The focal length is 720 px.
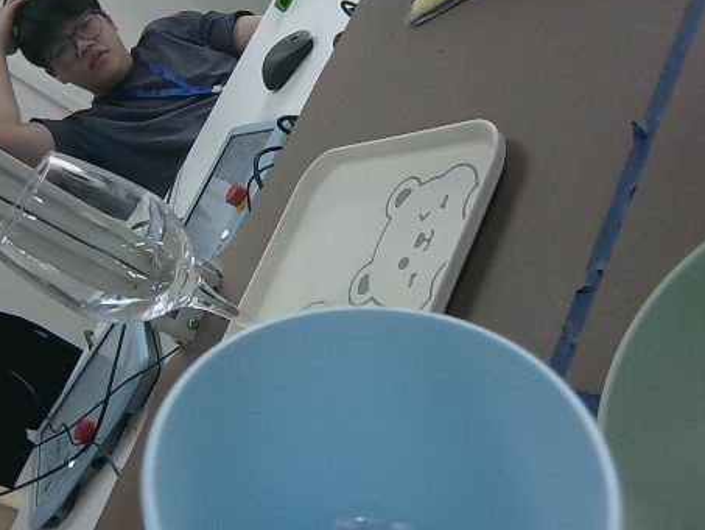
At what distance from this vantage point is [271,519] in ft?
0.600

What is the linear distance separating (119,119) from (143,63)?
14.6 centimetres

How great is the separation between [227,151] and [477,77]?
0.638m

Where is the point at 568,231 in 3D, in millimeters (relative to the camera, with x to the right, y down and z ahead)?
(101, -16, 346)

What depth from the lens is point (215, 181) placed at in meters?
1.031

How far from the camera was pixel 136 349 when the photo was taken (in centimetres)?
94.7

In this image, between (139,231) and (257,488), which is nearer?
(257,488)

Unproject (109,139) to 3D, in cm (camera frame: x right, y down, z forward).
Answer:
(-50.9, -26.3, 148.4)

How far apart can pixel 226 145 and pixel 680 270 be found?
911mm

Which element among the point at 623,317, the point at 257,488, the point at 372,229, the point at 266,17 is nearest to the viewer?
the point at 257,488

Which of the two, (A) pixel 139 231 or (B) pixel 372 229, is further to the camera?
(B) pixel 372 229

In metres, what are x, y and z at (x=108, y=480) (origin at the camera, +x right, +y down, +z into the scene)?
(-0.302, 0.266, 0.889)

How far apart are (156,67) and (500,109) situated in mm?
1257

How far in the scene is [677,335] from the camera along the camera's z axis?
224 millimetres

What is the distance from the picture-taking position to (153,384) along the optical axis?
3.011 feet

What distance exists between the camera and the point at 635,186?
1.076 ft

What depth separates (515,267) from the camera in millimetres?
361

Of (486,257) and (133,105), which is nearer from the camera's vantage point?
(486,257)

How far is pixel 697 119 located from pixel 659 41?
63 millimetres

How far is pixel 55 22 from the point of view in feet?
4.739

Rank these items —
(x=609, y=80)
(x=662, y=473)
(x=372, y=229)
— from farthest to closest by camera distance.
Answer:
(x=372, y=229) → (x=609, y=80) → (x=662, y=473)

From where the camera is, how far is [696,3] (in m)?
0.354

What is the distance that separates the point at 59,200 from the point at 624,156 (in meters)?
0.277
